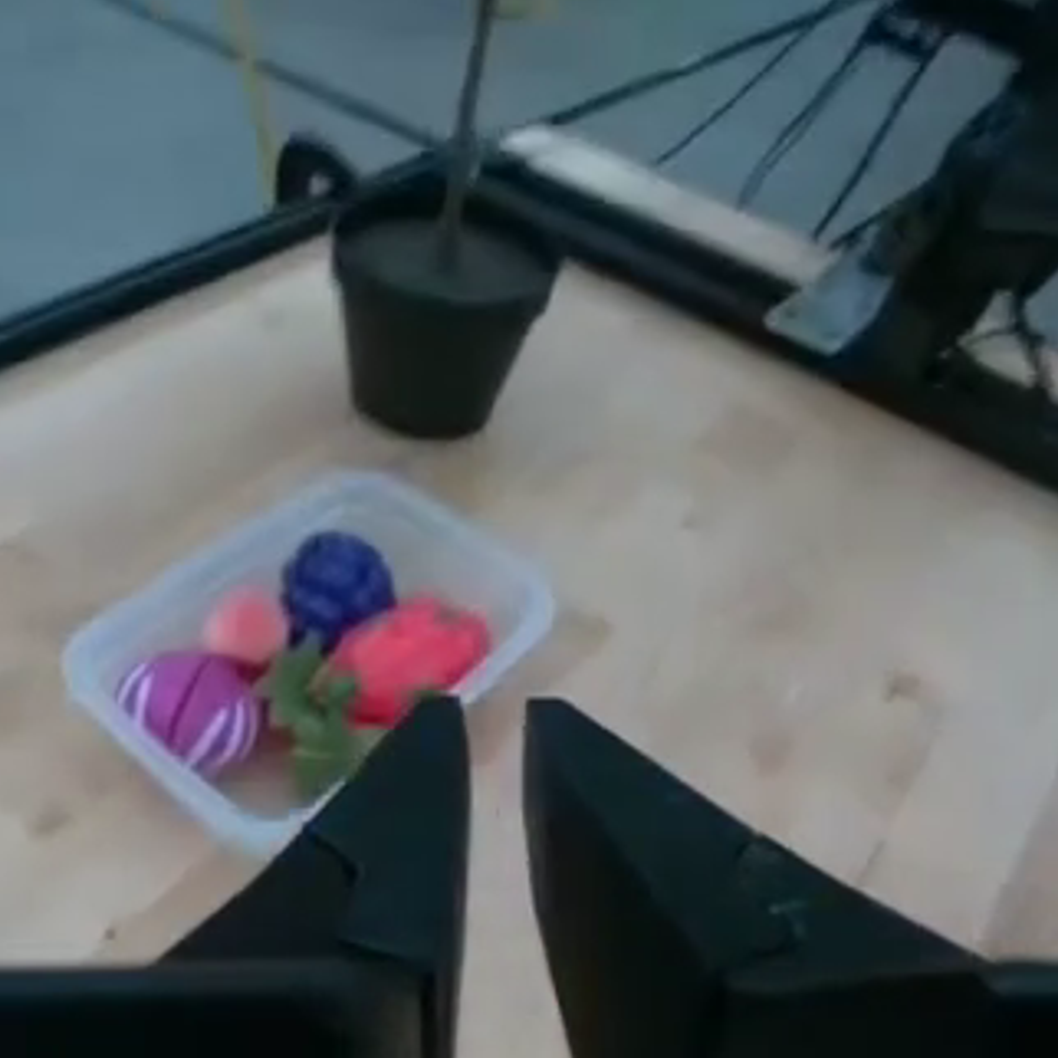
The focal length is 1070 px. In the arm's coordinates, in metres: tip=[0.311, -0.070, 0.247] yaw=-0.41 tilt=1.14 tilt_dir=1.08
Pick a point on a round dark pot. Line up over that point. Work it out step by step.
Round dark pot: pixel (441, 317)
Going straight down, the gripper lands: below the image
Gap right in the image ~ 0.039 m
Gap up in the image ~ 0.389 m
Image right, in the arm's axes = (cos(yaw), sin(yaw)) = (cos(-0.41), sin(-0.41)) = (0.917, -0.399)
Image up, in the arm's axes = (-sin(yaw), cos(yaw)) = (0.399, 0.917)
Move = gap right * image right + gap up * image up = 0.039 * (0.917, -0.399) + 0.389 * (0.399, 0.917) = (0.191, 0.341) m
Goal = tip + move = (0.311, -0.070) + (0.191, 0.341) = (0.502, 0.271) m
Distance to move = sqrt(0.191**2 + 0.341**2) = 0.391 m
Lined up before the move (within 0.02 m)? 0.391 >= 0.02, so no
